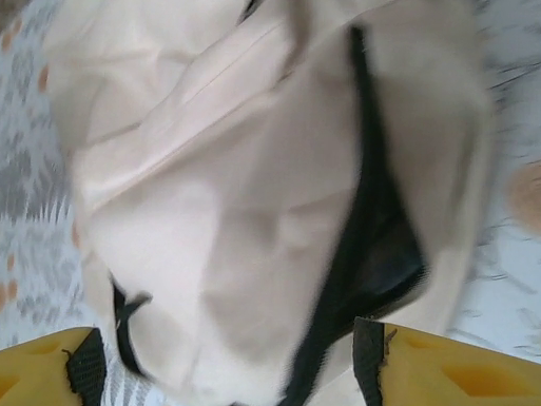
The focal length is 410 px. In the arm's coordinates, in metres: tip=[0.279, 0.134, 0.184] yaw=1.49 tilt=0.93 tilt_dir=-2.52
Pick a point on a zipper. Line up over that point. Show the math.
Zipper: at (352, 287)
Where the gripper would land: (340, 323)
Offset right in the image ≈ 0.000 m
Offset up in the image ≈ 0.011 m
Image right, in the arm's axes = (cos(yaw), sin(yaw)) = (cos(1.49), sin(1.49)) = (0.081, 0.997)
Image up, in the arm's axes = (-sin(yaw), cos(yaw)) = (-0.997, 0.081)
Move = offset right · image right + offset up · image up = 0.000 · (0.081, 0.997) + 0.011 · (-0.997, 0.081) = (-0.011, 0.001) m
Target = tip + move = (0.279, 0.134) + (-0.011, 0.001) = (0.268, 0.135) m
Length of the move = √((-0.011)² + 0.001²) = 0.011 m
Already lined up (within 0.02 m)? 0.011 < 0.02, so yes
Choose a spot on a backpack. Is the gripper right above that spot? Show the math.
Backpack: at (272, 109)
Where the gripper would land: (340, 323)
Offset right in the image ≈ -0.034 m
Offset up in the image ≈ 0.090 m
Image right, in the arm's axes = (cos(yaw), sin(yaw)) = (cos(1.49), sin(1.49)) = (0.081, 0.997)
Image up, in the arm's axes = (-sin(yaw), cos(yaw)) = (-0.997, 0.081)
Move = offset right · image right + offset up · image up = -0.034 · (0.081, 0.997) + 0.090 · (-0.997, 0.081) = (-0.092, -0.027) m
Target = tip + move = (0.279, 0.134) + (-0.092, -0.027) = (0.187, 0.107) m
Length of the move = √((-0.092)² + (-0.027)²) = 0.096 m
Lined up (within 0.02 m)? 0.096 ≥ 0.02, so no
